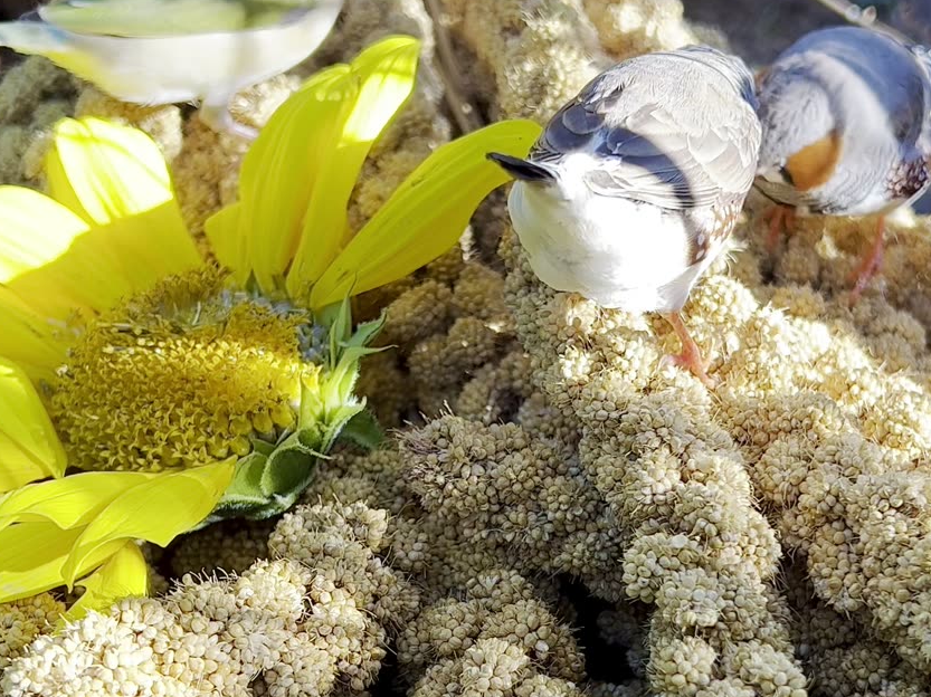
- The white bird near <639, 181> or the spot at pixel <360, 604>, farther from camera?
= white bird near <639, 181>
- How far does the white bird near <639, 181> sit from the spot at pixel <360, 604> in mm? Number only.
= 94
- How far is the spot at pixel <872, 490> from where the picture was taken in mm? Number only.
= 225
